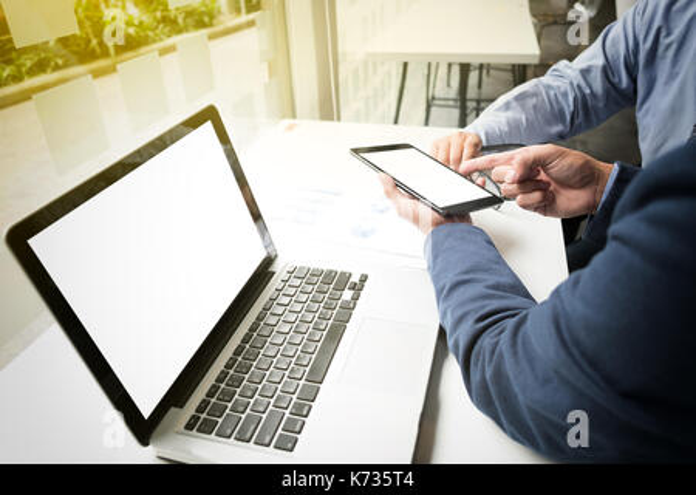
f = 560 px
Query: Planning a pinch grasp on the blank white laptop screen: how wide is it?
A: 343 millimeters
B: 483 millimeters
C: 243 millimeters
D: 173 millimeters
Result: C
Query: What's farther from the viewpoint: the tablet at pixel (427,178) or the blank white laptop screen?
A: the tablet
B: the blank white laptop screen
Result: A
Query: What is the longest measurement of the tablet at pixel (427,178)?
A: 33 millimeters
B: 204 millimeters
C: 60 millimeters
D: 111 millimeters
Result: B
Query: I'd like the distance from the camera to the laptop keyboard.
A: 948 millimeters
B: 1647 millimeters
C: 2863 millimeters
D: 545 millimeters
Result: D
